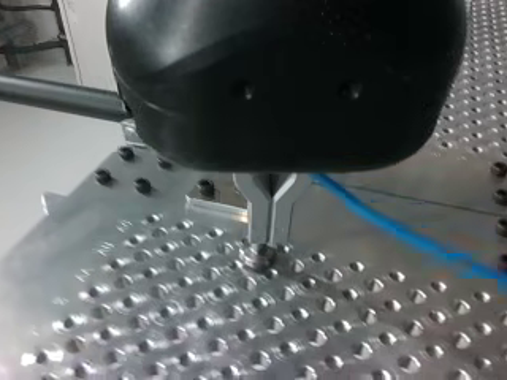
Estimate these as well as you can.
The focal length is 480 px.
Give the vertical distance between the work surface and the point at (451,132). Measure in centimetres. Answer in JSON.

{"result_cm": 0.0}

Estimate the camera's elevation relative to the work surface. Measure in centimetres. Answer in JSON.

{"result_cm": 18.5}

